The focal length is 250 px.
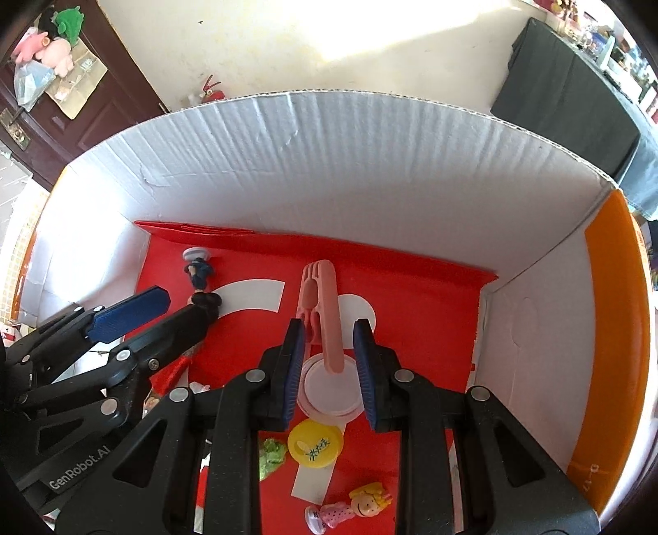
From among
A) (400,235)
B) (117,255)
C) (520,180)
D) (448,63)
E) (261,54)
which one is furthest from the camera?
(261,54)

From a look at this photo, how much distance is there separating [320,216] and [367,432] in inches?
4.87

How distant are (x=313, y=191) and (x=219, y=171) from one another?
0.044 meters

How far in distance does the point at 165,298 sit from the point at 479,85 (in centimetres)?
124.1

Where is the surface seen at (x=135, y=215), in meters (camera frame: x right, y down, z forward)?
(-0.150, -0.037, 0.155)

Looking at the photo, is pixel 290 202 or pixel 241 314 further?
pixel 241 314

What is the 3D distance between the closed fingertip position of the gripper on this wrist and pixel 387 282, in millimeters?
47

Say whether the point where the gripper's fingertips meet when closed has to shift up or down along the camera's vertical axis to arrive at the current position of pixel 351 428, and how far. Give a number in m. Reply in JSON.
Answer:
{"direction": "down", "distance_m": 0.060}

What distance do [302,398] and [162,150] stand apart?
14.2 cm

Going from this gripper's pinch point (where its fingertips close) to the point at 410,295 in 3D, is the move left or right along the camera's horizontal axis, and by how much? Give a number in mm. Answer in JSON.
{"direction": "right", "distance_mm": 49}

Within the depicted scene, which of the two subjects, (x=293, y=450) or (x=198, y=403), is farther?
(x=293, y=450)

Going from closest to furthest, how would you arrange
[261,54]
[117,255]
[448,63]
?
[117,255] → [448,63] → [261,54]

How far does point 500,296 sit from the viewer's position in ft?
0.367

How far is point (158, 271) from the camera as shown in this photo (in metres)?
0.182

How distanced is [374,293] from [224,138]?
0.377 ft

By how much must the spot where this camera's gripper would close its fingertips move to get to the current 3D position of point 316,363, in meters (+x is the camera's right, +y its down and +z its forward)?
(-0.007, 0.018, 0.001)

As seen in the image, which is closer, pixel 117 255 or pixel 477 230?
pixel 477 230

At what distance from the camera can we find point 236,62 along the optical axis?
33.61 inches

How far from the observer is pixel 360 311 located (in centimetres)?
14.7

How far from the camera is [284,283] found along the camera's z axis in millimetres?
163

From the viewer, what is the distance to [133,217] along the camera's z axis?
0.159 metres

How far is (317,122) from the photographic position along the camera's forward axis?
71 millimetres

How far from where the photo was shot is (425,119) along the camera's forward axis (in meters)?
0.060

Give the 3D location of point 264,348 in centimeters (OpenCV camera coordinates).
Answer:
(-4.0, 5.5, 15.2)

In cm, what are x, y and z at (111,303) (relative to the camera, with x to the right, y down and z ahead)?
(-17.8, 3.4, 15.2)

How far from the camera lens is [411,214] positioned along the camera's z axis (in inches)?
3.93
